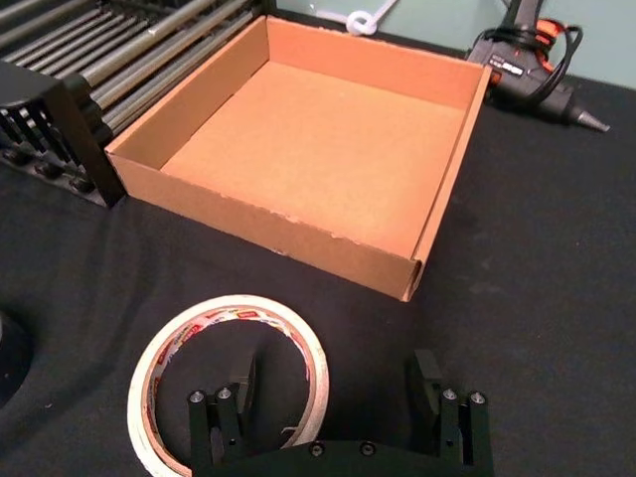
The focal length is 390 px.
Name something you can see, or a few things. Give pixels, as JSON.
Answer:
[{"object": "white tape", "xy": [227, 382]}]

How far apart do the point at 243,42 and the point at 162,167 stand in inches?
5.14

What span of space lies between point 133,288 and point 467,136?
0.219 meters

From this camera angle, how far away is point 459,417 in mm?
150

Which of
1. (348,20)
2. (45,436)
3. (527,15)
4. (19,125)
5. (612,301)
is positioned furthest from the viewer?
(348,20)

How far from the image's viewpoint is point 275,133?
0.993 ft

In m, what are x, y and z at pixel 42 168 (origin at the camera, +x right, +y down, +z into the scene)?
(-0.187, -0.051, 0.260)

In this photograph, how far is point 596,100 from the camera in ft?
1.091

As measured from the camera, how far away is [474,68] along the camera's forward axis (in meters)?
0.296

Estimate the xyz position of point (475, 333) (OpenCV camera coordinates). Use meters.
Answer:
(0.082, 0.047, 0.205)

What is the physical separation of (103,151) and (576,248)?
0.295 meters

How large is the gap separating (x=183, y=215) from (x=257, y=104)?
12.7 centimetres

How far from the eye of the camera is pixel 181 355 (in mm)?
198

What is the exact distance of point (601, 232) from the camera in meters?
0.246

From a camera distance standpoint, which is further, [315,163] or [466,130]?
[315,163]

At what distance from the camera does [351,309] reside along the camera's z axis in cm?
21.4

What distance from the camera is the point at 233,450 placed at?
0.449ft

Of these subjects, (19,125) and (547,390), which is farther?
(19,125)
